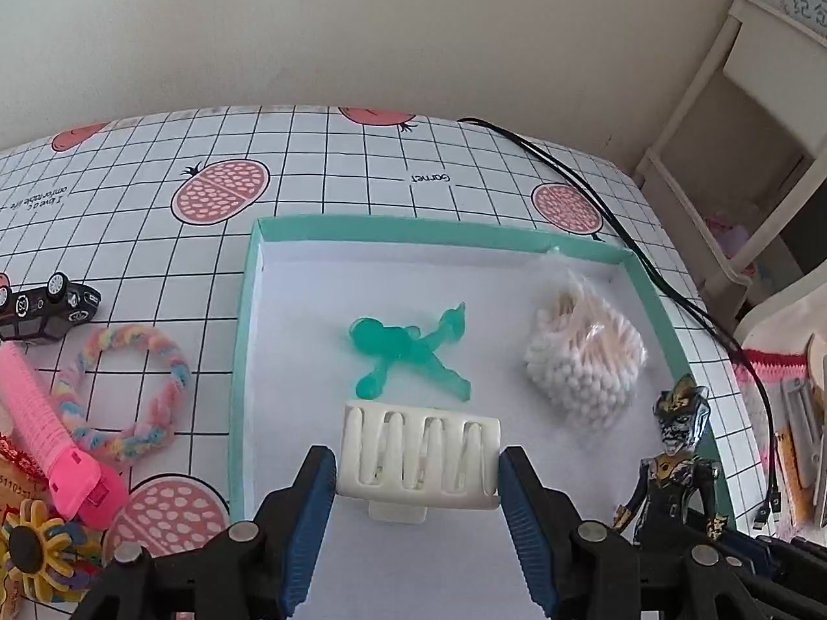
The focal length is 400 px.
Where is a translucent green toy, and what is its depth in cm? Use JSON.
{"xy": [407, 350], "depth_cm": 17.9}
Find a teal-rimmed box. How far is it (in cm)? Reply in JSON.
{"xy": [242, 362], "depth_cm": 14.5}
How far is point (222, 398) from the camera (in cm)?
16.2
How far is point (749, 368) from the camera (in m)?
0.244
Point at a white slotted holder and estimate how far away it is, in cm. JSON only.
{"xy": [418, 453], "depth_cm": 11.6}
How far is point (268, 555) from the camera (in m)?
0.070
